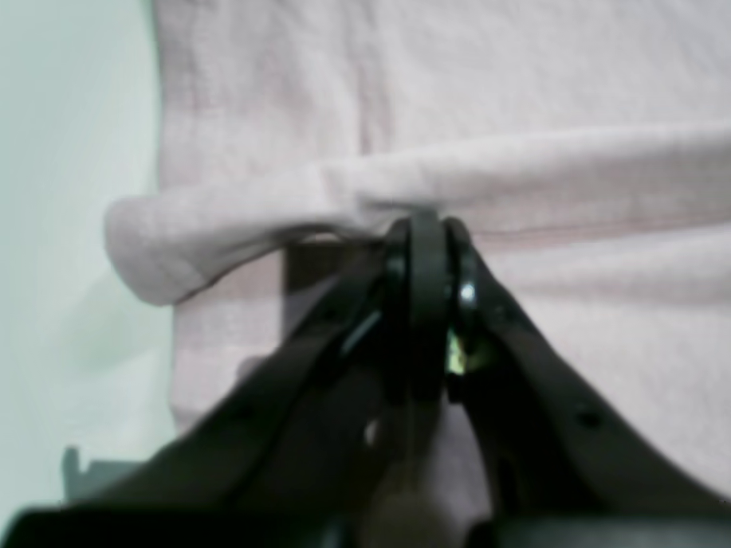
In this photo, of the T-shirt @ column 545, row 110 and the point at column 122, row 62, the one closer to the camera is the T-shirt @ column 545, row 110.
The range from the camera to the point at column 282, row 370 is 75mm.
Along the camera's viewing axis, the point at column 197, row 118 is 157mm out.
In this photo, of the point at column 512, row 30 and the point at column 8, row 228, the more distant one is the point at column 8, row 228.
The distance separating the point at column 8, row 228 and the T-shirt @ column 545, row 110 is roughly 192mm.
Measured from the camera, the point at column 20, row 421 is 165mm away.
